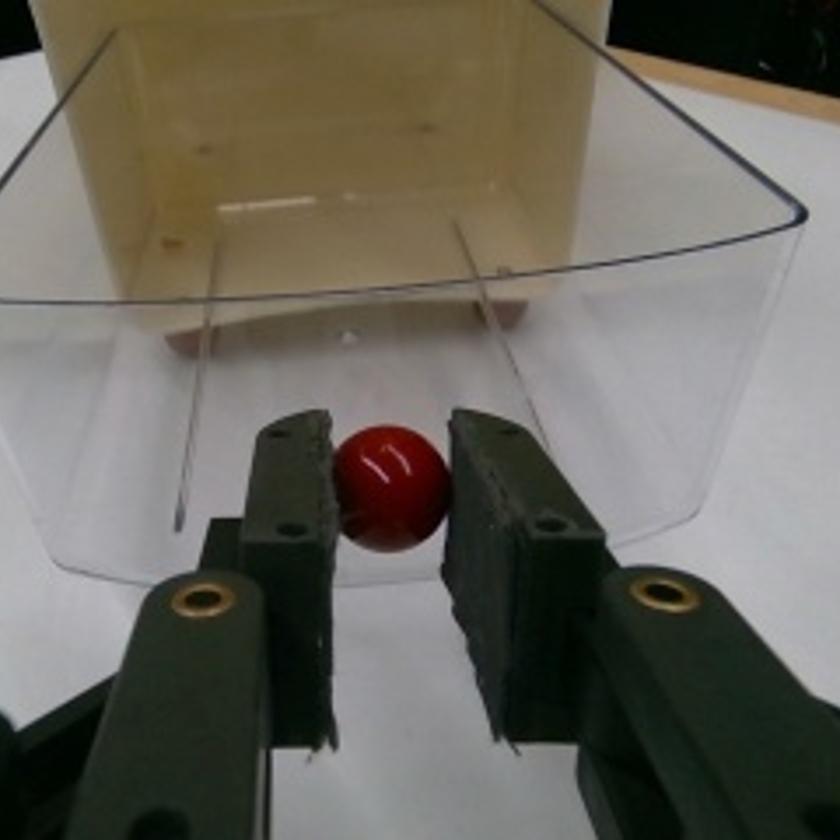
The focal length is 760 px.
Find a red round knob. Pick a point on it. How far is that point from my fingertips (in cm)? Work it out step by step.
Where the fingertips would meet: pixel (384, 463), depth: about 11.2 cm
Red round knob: pixel (390, 463), depth: about 9.5 cm
Forward = object depth - fingertip depth = 9.5 - 11.2 = -1.7 cm
Right of the fingertips: about -0.1 cm
Down from the fingertips: about -0.1 cm
Distance = sqrt(forward^2 + right^2 + down^2) = sqrt((-1.7)^2 + (-0.1)^2 + (-0.1)^2) = 1.7 cm
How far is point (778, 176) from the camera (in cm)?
30.5
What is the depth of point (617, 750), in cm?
7.0
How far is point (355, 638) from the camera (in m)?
0.154
